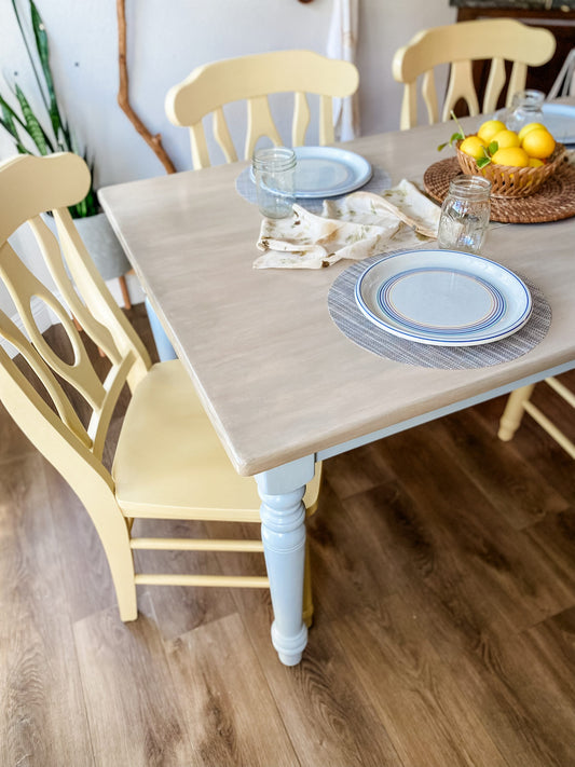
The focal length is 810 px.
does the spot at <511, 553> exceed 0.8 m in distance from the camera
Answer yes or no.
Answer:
yes
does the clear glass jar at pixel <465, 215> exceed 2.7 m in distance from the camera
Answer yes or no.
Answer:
no
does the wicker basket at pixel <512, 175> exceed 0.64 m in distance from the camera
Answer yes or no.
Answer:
yes
